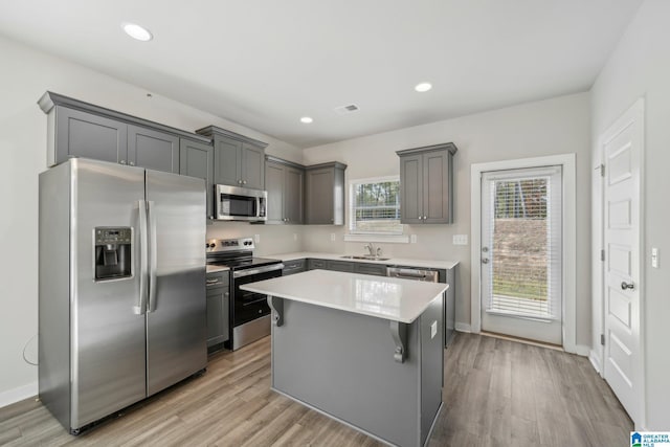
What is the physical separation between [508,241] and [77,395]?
4342 mm

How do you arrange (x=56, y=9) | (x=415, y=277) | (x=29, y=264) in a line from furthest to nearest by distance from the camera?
(x=415, y=277) > (x=29, y=264) > (x=56, y=9)

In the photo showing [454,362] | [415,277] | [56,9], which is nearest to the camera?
[56,9]

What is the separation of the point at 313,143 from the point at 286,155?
0.54 meters

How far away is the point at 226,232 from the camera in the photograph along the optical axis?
3.90 metres

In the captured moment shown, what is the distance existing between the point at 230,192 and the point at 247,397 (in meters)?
2.25

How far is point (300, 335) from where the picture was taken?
224cm

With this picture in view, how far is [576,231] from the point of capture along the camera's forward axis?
318 cm

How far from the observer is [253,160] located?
3.95m

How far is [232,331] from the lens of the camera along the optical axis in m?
3.23

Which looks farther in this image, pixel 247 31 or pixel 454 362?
pixel 454 362

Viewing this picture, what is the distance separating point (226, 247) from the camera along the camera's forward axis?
382cm

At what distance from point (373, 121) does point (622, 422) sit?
3.84m

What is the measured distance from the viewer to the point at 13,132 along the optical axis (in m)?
2.30

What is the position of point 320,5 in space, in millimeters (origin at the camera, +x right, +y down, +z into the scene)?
(-96, -1472, 1933)

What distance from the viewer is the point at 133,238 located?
2.17 metres

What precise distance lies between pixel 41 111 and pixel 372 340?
10.8ft

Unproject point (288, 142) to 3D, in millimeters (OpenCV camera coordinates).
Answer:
(-836, -1447, 5133)

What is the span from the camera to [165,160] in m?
2.93

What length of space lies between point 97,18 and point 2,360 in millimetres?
2703

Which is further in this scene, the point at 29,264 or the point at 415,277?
the point at 415,277

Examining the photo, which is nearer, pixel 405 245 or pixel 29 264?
pixel 29 264

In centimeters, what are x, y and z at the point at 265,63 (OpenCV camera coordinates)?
(-64, -147, 262)
